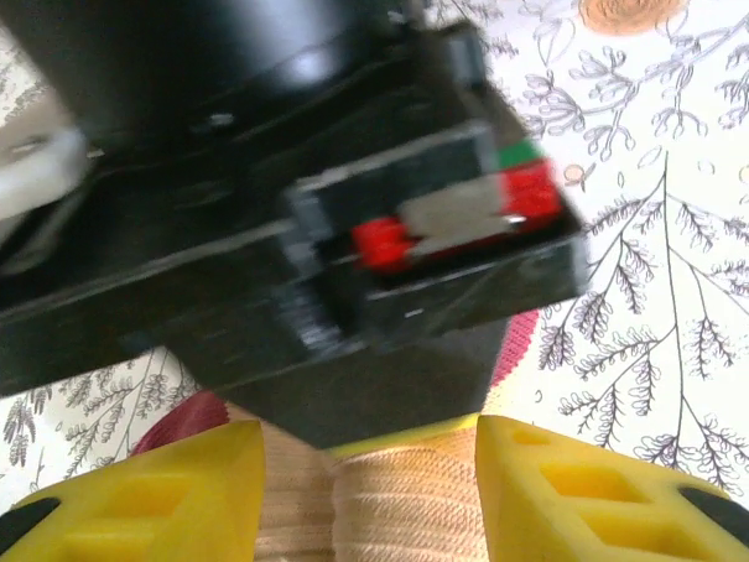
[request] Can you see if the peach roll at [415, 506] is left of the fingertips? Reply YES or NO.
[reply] NO.
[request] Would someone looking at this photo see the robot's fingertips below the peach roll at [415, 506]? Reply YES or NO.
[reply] NO.
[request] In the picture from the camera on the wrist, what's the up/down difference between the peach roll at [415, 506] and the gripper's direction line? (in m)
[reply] 0.033 down
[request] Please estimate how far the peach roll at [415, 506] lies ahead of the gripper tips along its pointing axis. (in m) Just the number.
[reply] 0.011
